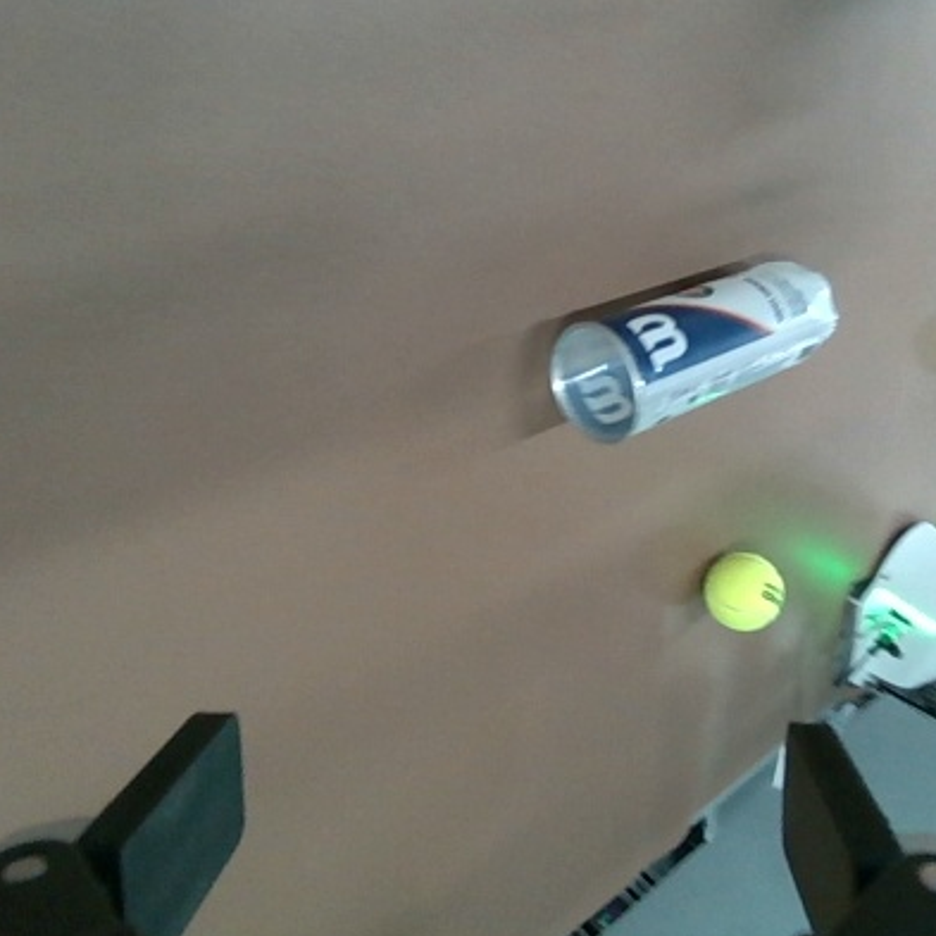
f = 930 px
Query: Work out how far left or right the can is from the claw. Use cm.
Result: 4.7 centimeters right
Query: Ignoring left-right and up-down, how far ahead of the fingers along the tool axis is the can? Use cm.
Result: 36.7 centimeters
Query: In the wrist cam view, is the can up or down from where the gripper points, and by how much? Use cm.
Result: 6.2 centimeters up
